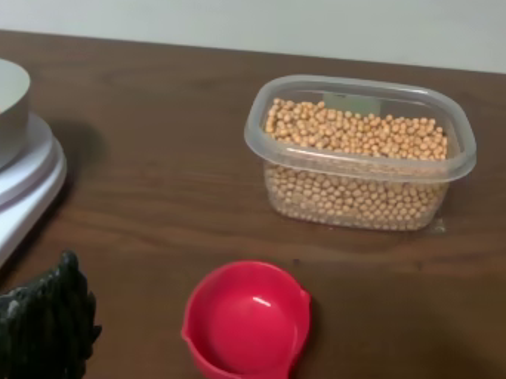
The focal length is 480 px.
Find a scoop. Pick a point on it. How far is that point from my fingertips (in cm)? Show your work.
Where the fingertips would meet: at (318, 308), depth ≈ 9.5 cm
Scoop: at (246, 324), depth ≈ 26.2 cm
Forward = object depth - fingertip depth = 26.2 - 9.5 = 16.7 cm
Right of the fingertips ≈ -4.0 cm
Down from the fingertips ≈ 7.1 cm
Total distance = sqrt(forward^2 + right^2 + down^2) = sqrt(16.7^2 + (-4.0)^2 + 7.1^2) = 18.6 cm
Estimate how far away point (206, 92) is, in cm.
51.3
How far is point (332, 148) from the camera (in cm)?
34.9
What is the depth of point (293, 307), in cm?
26.1
